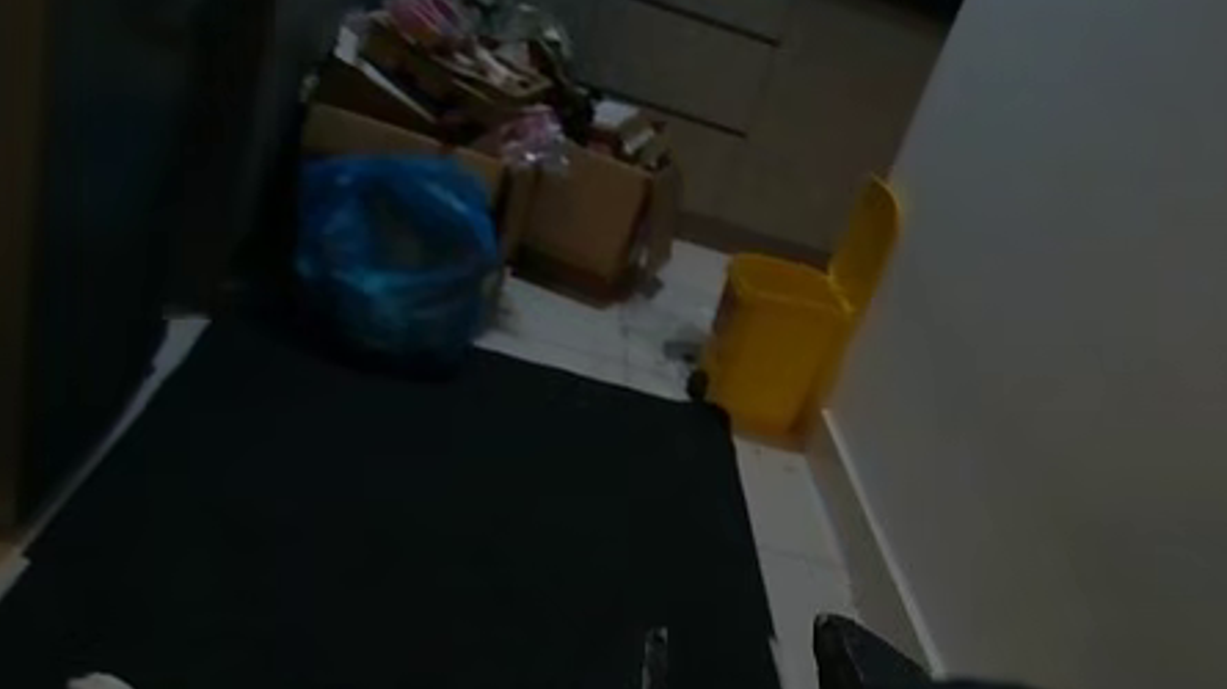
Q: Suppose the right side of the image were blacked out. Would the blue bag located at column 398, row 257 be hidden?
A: No.
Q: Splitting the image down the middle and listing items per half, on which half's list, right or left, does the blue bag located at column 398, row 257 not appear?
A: Right.
